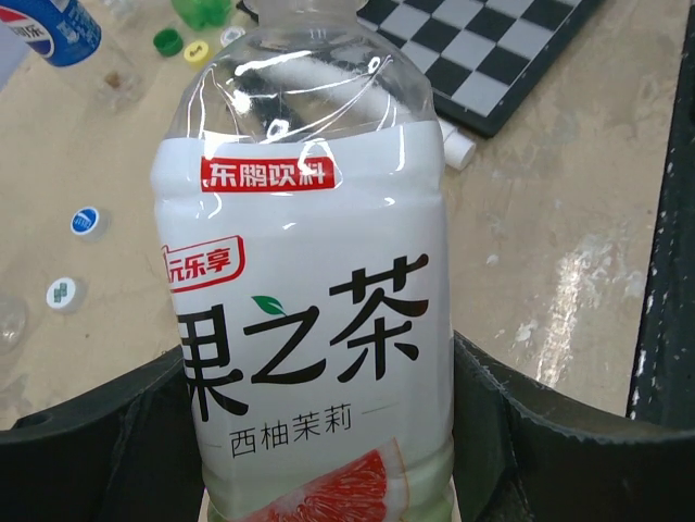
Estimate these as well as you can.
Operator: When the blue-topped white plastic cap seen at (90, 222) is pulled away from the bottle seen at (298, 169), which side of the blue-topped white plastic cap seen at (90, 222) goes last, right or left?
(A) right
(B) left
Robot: (A)
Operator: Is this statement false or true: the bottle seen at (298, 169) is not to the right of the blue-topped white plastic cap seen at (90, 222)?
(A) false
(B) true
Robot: (A)
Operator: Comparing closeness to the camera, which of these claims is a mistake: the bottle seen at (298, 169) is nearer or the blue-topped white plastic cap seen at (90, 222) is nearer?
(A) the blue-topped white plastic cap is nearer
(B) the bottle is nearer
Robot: (A)
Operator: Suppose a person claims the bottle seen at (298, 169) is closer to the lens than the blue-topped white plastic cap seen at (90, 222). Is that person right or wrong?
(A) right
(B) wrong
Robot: (A)
